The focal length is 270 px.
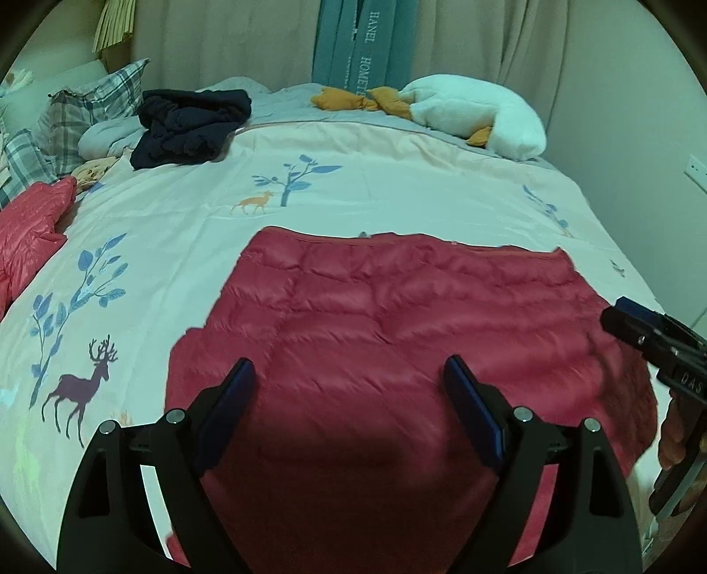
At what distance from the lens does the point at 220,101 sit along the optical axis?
18.29 inches

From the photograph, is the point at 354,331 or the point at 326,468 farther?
the point at 354,331

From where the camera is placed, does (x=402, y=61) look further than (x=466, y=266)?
Yes

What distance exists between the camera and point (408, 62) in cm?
93.4

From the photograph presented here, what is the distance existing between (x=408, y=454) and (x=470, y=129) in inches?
32.92

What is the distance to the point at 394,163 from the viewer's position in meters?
0.557

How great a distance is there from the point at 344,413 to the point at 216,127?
2.014 ft

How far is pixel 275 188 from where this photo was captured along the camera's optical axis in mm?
418

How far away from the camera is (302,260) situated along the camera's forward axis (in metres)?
0.206

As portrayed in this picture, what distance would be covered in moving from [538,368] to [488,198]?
1.565 ft

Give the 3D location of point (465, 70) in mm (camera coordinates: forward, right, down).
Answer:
(930, 564, -1066)

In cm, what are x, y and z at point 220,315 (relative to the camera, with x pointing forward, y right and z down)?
(15.3, -8.0, 1.8)

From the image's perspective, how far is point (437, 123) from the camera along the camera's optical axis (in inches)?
26.68

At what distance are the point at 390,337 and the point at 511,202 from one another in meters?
0.541

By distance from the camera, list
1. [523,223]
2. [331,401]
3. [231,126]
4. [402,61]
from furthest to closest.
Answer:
[402,61]
[231,126]
[523,223]
[331,401]

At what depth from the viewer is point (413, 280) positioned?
0.171 meters

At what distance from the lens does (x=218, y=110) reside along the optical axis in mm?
475
